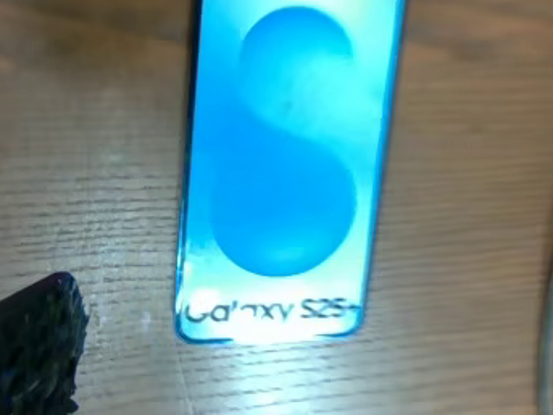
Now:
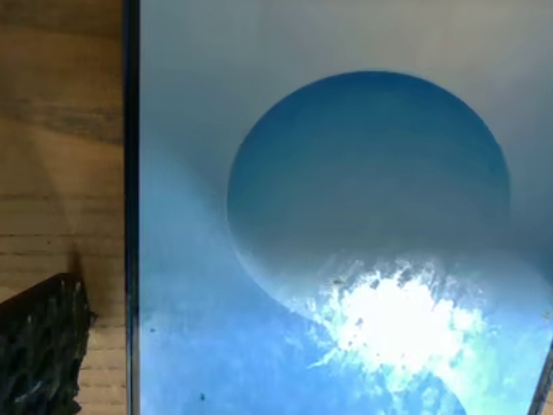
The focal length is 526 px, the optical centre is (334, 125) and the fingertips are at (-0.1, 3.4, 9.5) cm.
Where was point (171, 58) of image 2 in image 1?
[217, 2]
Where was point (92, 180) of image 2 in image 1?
[175, 64]
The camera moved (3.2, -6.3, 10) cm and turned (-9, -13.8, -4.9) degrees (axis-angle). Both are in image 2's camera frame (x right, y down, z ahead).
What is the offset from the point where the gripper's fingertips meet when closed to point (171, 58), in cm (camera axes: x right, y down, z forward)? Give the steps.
In image 1: (217, 2)
Lens distortion: small
Without the rotation = (217, 2) rotated by (9, 13.8, 4.9) degrees = (358, -90)
Parallax in x = 358 − 171 = 187 px
Pixels from centre = 358 − 334 = 24 px
Depth = (focal length × move right − pixels from centre × move ahead) / parallax = (526 × 3.2 − 24 × 10) / 187 = (1683.2 − 240) / 187 = 1443.2 / 187 = 7.7 cm
Right of the camera = (x − centre x) × depth / focal length = (171 − 334) × 7.7 / 526 = -2.4 cm
Down from the camera = (y − centre y) × depth / focal length = (58 − 125) × 7.7 / 526 = -1.0 cm
From the fingertips = (right, down, depth) − fingertips = (-2.4, -1.0, 7.7) − (-0.1, 3.4, 9.5) = (-2.3, -4.4, -1.8) cm
Between the fingers? no
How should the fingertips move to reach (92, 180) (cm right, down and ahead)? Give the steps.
In image 1: (175, 64)
Lens distortion: small
Without the rotation = (175, 64) rotated by (9, 13.8, 4.9) degrees = (313, -26)
Parallax in x = 313 − 92 = 221 px
Pixels from centre = 313 − 334 = -21 px
Depth = (focal length × move right − pixels from centre × move ahead) / parallax = (526 × 3.2 − (-21) × 10) / 221 = (1683.2 − (-210)) / 221 = 1893.2 / 221 = 8.6 cm
Right of the camera = (x − centre x) × depth / focal length = (92 − 334) × 8.6 / 526 = -4.0 cm
Down from the camera = (y − centre y) × depth / focal length = (180 − 125) × 8.6 / 526 = 0.9 cm
From the fingertips = (right, down, depth) − fingertips = (-4.0, 0.9, 8.6) − (-0.1, 3.4, 9.5) = (-3.9, -2.5, -0.9) cm
Between the fingers? no
